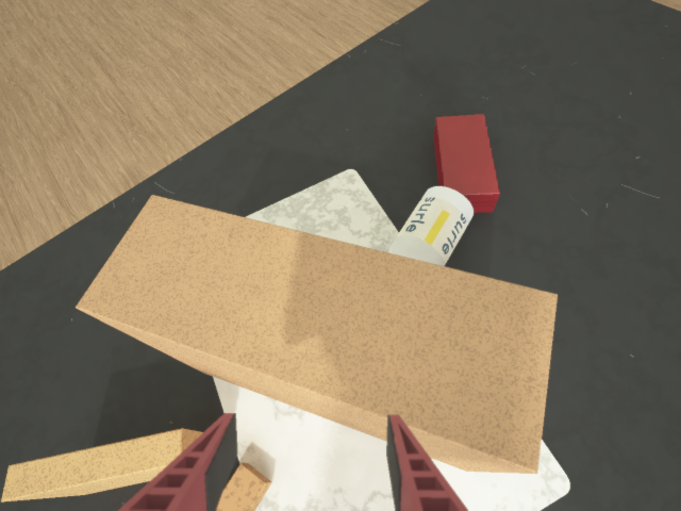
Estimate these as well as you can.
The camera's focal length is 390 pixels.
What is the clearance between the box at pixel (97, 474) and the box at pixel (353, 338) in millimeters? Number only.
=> 41
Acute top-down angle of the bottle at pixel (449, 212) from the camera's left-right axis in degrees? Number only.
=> 57
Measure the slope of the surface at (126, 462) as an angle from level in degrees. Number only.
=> 0
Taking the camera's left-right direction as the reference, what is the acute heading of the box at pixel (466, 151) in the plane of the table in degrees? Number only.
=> 88
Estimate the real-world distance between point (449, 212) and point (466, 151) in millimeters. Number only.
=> 95
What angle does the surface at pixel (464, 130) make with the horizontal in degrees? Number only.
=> 0
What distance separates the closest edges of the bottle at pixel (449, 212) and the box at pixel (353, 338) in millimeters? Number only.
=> 38
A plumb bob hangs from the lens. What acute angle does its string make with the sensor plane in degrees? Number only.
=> 61
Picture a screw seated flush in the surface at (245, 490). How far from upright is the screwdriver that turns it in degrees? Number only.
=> 0
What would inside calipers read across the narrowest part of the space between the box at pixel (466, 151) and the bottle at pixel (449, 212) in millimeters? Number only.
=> 5
